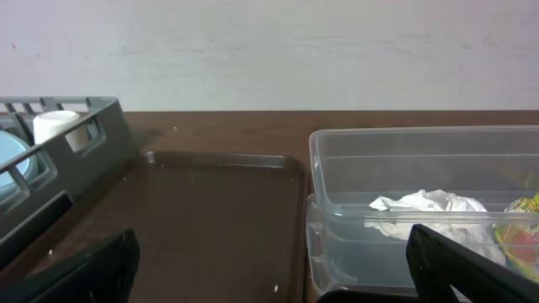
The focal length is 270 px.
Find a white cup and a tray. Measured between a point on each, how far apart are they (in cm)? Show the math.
White cup: pixel (51, 121), depth ≈ 36.9 cm
Tray: pixel (210, 206), depth ≈ 35.5 cm
Difference across the image ≈ 24.8 cm
Depth difference = 36.9 - 35.5 = 1.4 cm
Total distance = √(difference across the image² + depth difference²) = √(24.8² + 1.4²) = 24.8 cm
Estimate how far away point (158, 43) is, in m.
0.581
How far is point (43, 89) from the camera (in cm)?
68.0
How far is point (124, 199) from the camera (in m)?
0.379
